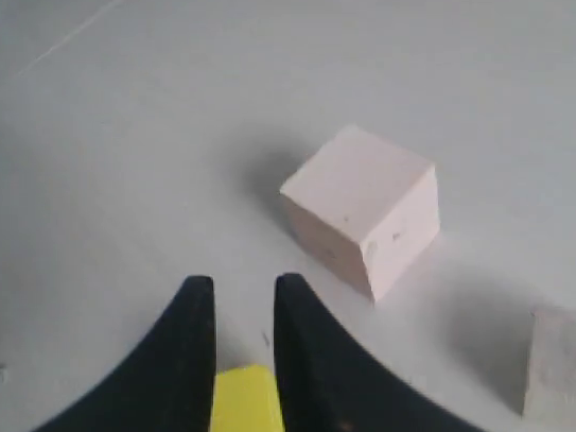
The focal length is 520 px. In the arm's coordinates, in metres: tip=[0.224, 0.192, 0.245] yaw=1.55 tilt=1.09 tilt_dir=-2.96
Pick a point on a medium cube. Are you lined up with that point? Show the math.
Medium cube: pixel (552, 363)
Spot straight below the gripper: below the picture
Error right in the picture ≈ 0.104 m
Error up in the picture ≈ 0.057 m
Picture right, in the arm's axes = (cos(yaw), sin(yaw)) = (cos(1.55), sin(1.55)) = (0.021, 1.000)
Picture up, in the arm's axes = (-sin(yaw), cos(yaw)) = (-1.000, 0.021)
Move = error right × picture right + error up × picture up = 0.104 × (0.021, 1.000) + 0.057 × (-1.000, 0.021) = (-0.055, 0.105) m
Target = tip + move = (0.224, 0.192) + (-0.055, 0.105) = (0.169, 0.297) m
Distance to move = √((-0.055)² + 0.105²) = 0.119 m
Lined up (within 0.02 m)? 0.119 ≥ 0.02, so no
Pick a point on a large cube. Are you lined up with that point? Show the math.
Large cube: pixel (361, 207)
Spot straight below the gripper: below the picture
Error right in the picture ≈ 0.019 m
Error up in the picture ≈ 0.163 m
Picture right, in the arm's axes = (cos(yaw), sin(yaw)) = (cos(1.55), sin(1.55)) = (0.021, 1.000)
Picture up, in the arm's axes = (-sin(yaw), cos(yaw)) = (-1.000, 0.021)
Move = error right × picture right + error up × picture up = 0.019 × (0.021, 1.000) + 0.163 × (-1.000, 0.021) = (-0.163, 0.022) m
Target = tip + move = (0.224, 0.192) + (-0.163, 0.022) = (0.061, 0.214) m
Distance to move = √((-0.163)² + 0.022²) = 0.164 m
Lined up (within 0.02 m)? 0.164 ≥ 0.02, so no
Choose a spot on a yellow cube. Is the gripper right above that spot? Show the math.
Yellow cube: pixel (243, 407)
Spot straight below the gripper: below the picture
Error right in the picture ≈ -0.074 m
Error up in the picture ≈ 0.045 m
Picture right, in the arm's axes = (cos(yaw), sin(yaw)) = (cos(1.55), sin(1.55)) = (0.021, 1.000)
Picture up, in the arm's axes = (-sin(yaw), cos(yaw)) = (-1.000, 0.021)
Move = error right × picture right + error up × picture up = -0.074 × (0.021, 1.000) + 0.045 × (-1.000, 0.021) = (-0.047, -0.073) m
Target = tip + move = (0.224, 0.192) + (-0.047, -0.073) = (0.177, 0.119) m
Distance to move = √((-0.047)² + (-0.073)²) = 0.087 m
Lined up (within 0.02 m)? 0.087 ≥ 0.02, so no
